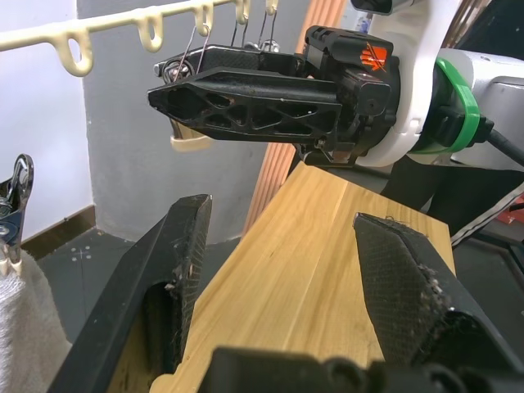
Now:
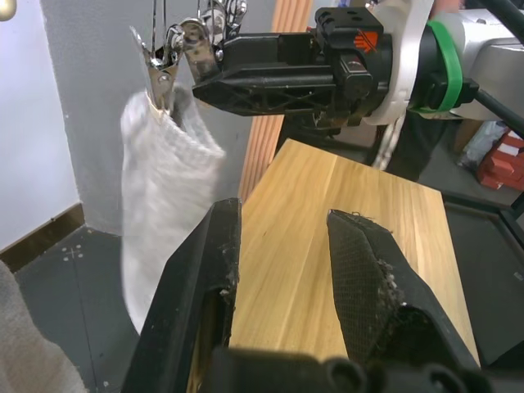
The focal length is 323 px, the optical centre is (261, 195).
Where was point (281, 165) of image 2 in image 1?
[292, 187]
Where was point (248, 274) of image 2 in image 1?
[253, 292]
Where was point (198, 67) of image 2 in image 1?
moved
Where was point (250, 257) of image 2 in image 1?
[256, 275]
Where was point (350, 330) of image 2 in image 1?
on the gripper
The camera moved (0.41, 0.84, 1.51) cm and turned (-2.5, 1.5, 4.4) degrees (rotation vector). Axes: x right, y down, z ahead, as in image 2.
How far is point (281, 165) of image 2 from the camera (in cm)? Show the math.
Same point in image 1: (292, 187)
Lens distortion: small
Corrected for the turn = (292, 187) rotated by (2.5, -1.5, -4.4) degrees = (282, 171)
Disparity in y = 171 - 165 = 6 px, too small to triangulate
Depth by eye ≈ 57.0 cm
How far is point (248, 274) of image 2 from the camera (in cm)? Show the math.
Same point in image 1: (253, 292)
Lens distortion: small
Corrected for the turn = (253, 292) rotated by (2.5, -1.5, -4.4) degrees = (252, 278)
Disparity in x = 252 - 248 = 4 px, too small to triangulate
Depth by eye ≈ 38.0 cm
